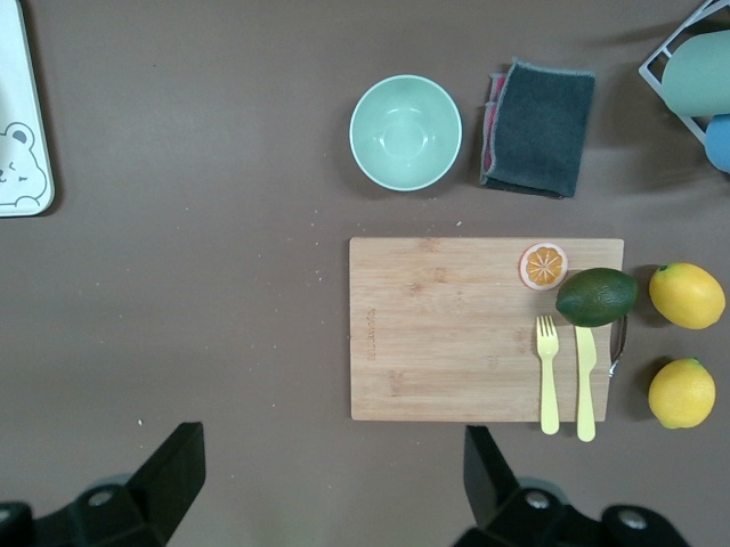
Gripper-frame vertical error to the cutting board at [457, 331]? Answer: 54 millimetres down.
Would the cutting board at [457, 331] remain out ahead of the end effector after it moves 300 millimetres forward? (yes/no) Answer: Yes.
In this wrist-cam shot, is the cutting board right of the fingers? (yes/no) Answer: Yes.
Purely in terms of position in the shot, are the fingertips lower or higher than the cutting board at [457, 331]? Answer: Lower.
